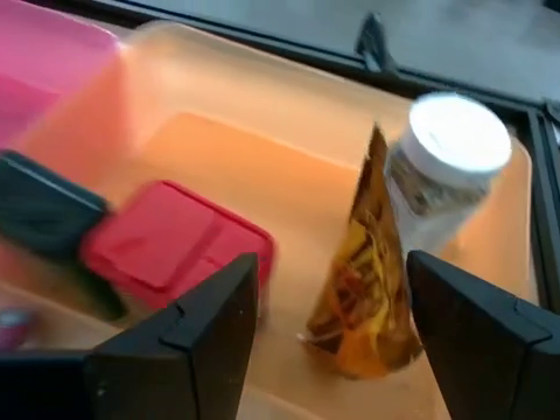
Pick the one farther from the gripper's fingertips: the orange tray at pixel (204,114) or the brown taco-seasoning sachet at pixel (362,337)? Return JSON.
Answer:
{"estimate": "orange tray"}
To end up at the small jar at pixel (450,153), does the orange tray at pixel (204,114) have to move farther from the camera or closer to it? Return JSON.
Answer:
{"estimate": "closer"}
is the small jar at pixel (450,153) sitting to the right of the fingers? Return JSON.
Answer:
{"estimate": true}
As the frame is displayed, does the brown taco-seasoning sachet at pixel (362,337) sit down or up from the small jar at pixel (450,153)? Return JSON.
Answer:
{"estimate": "down"}
